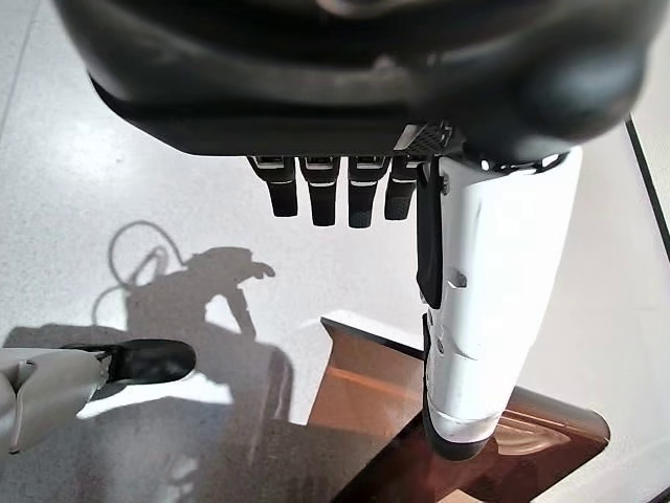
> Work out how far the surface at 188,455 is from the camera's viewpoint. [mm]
483 millimeters.
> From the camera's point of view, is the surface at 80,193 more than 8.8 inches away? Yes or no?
Yes.
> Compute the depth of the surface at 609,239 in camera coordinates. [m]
1.063 meters.
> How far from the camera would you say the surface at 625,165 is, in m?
1.214 meters.
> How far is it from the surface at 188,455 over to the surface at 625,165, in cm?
155.3 centimeters.
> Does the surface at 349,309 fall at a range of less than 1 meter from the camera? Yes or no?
Yes.
